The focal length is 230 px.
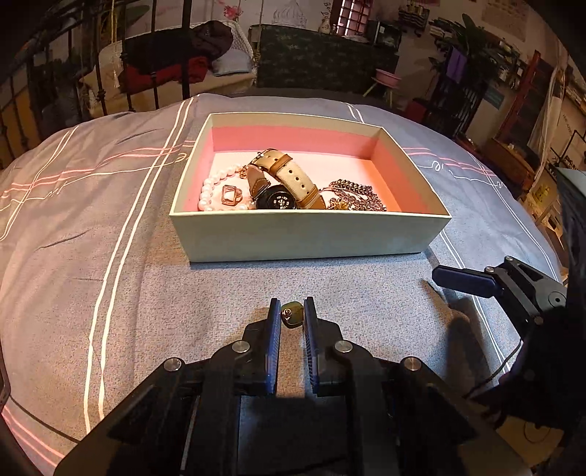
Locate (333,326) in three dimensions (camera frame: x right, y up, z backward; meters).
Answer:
(0.018, -0.036, -0.096)

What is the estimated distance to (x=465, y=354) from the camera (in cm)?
12.3

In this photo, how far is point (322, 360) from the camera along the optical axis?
0.07 m

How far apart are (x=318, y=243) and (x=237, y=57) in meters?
1.58

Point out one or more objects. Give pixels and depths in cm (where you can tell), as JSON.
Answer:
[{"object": "pale green box", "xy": [311, 234], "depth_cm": 13.9}, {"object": "pearl string", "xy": [211, 187]}, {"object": "small gold pendant", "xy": [291, 317], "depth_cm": 12.6}, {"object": "striped grey bedspread", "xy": [110, 256], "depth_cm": 14.3}, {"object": "tan-strap watch", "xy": [284, 183], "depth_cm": 13.1}, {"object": "rose-gold ring", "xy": [231, 194]}]

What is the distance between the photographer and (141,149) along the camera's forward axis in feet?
0.79

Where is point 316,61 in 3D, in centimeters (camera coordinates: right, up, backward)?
(26.0, 202.7, -183.6)

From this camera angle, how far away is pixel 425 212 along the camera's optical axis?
0.580 feet

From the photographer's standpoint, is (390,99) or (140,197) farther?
(390,99)

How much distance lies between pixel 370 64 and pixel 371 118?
2753 mm

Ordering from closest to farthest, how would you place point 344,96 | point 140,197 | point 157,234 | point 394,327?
point 394,327, point 157,234, point 140,197, point 344,96

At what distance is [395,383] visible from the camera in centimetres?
6.4

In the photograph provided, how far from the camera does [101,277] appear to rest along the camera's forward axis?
0.426 ft

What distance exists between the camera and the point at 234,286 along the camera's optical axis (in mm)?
140

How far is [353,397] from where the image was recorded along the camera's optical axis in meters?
0.05

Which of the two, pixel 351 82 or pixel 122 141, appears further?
pixel 351 82

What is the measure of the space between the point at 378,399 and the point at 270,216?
0.10 metres

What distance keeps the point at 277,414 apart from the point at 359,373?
64 millimetres
